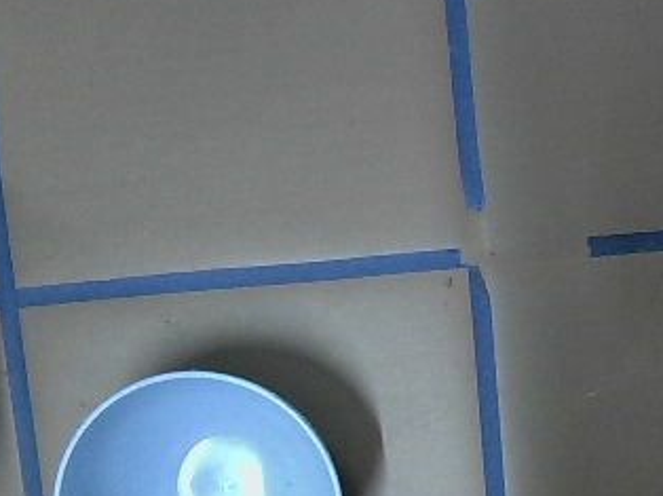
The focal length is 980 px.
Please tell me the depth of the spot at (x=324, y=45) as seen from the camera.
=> 49.6 cm
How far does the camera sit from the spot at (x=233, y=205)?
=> 50.6 cm
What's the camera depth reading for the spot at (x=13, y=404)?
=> 52.9 cm
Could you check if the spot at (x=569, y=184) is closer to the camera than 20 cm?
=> no
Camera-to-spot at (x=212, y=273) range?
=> 50.9 cm
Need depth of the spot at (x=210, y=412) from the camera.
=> 50.0 cm
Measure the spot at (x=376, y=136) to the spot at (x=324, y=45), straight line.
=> 5.1 cm
